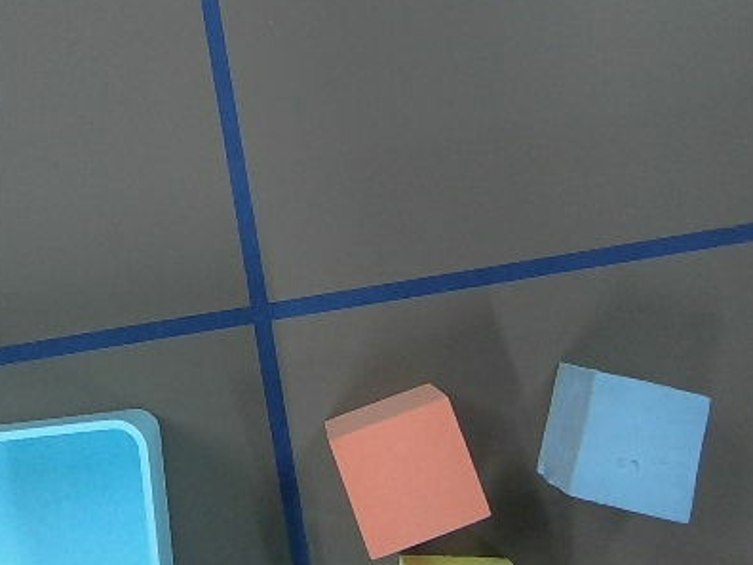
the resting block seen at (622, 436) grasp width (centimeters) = 8
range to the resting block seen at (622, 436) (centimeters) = 43
